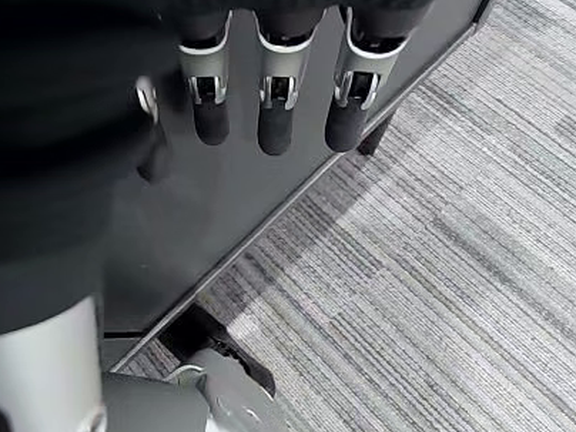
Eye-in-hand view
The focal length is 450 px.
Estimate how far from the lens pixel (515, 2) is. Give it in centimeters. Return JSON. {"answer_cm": 70.4}
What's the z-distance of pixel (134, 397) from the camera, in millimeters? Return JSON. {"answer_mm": 165}
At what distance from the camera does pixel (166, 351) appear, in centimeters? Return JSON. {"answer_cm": 56.0}
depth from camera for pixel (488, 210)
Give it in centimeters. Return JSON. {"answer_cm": 60.7}
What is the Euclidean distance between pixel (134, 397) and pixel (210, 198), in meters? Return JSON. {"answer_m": 0.130}
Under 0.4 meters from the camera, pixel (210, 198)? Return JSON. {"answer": true}
